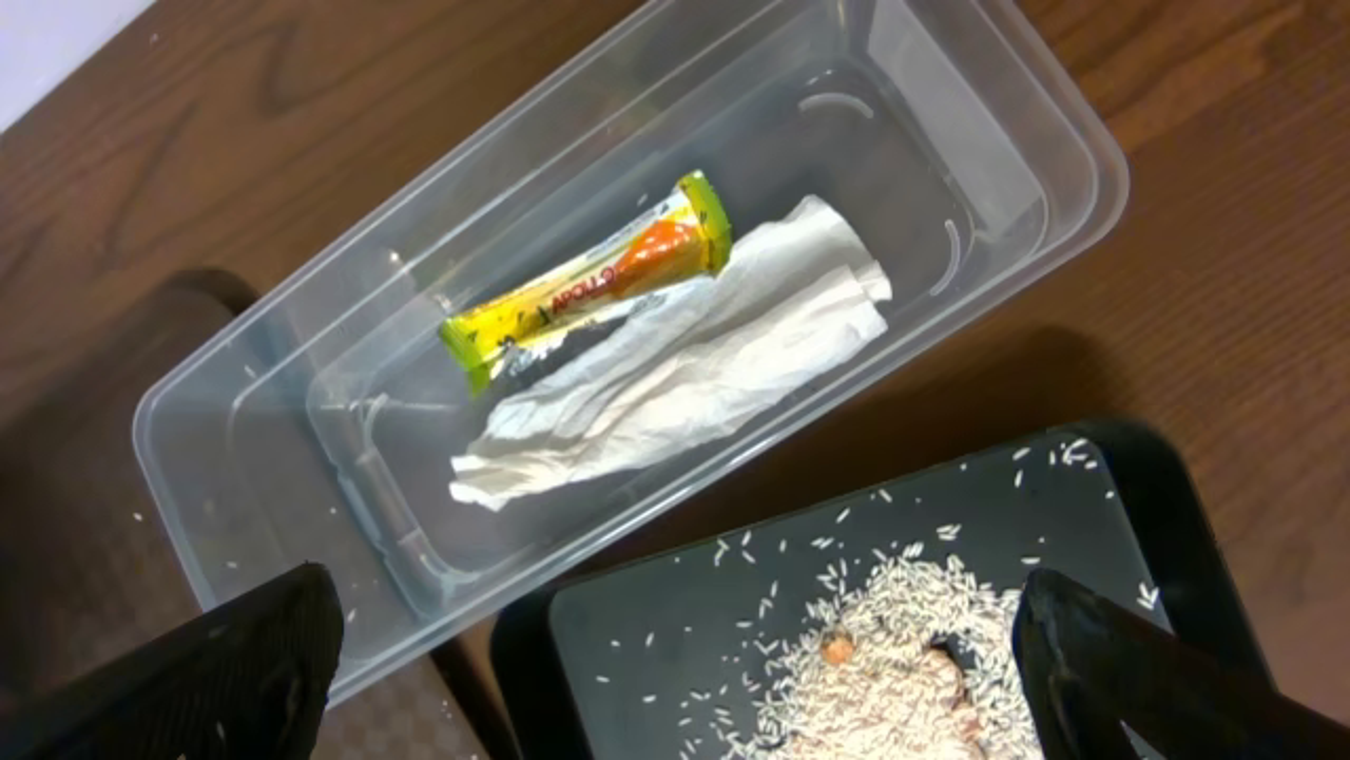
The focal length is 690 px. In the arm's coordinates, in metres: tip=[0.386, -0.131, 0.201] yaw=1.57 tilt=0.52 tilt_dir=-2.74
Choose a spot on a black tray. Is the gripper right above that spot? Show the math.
Black tray: at (1108, 518)
Spot straight below the gripper: (777, 477)
Error right in the picture ≈ 0.130 m
Error up in the picture ≈ -0.013 m
Picture right, in the arm's axes = (cos(yaw), sin(yaw)) = (cos(1.57), sin(1.57)) = (0.001, 1.000)
Picture up, in the arm's axes = (-sin(yaw), cos(yaw)) = (-1.000, 0.001)
Move = error right × picture right + error up × picture up = 0.130 × (0.001, 1.000) + (-0.013) × (-1.000, 0.001) = (0.013, 0.130) m
New position = tip + move = (0.386, -0.131) + (0.013, 0.130) = (0.399, -0.001) m
Distance to move = √(0.013² + 0.130²) = 0.131 m
Lined up (within 0.02 m)? 0.131 ≥ 0.02, so no
